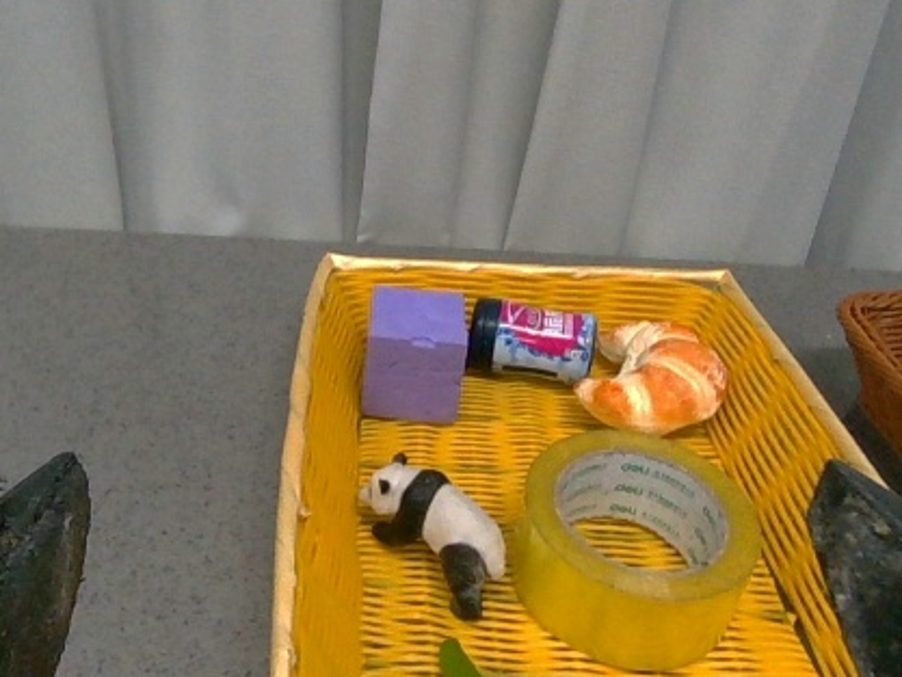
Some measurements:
To place the tape at the horizontal centre of the image, should we move it left or right?
=> Left
Is the width of the tape smaller than 200 mm?
=> Yes
